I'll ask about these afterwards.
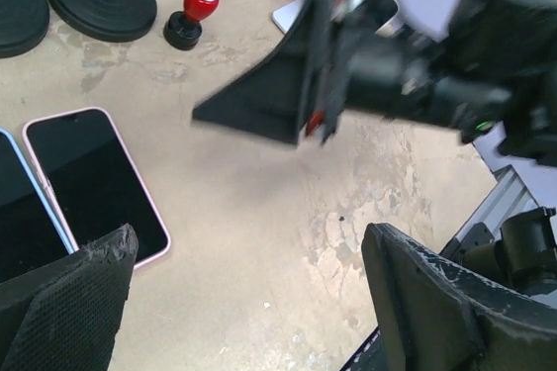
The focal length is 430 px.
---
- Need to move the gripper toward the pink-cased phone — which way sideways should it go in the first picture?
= left
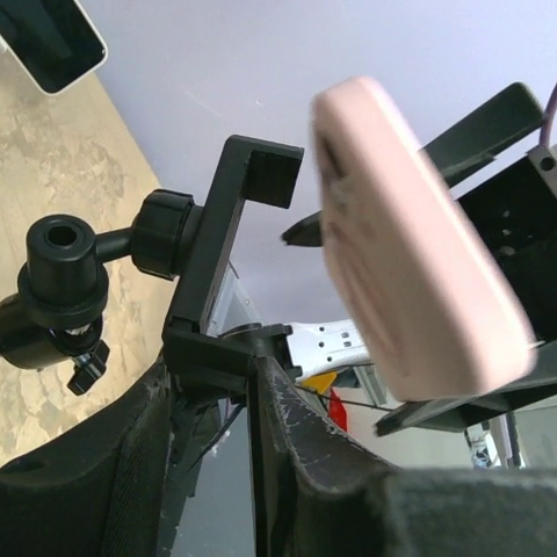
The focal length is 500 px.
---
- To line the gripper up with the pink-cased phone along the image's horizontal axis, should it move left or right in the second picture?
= right
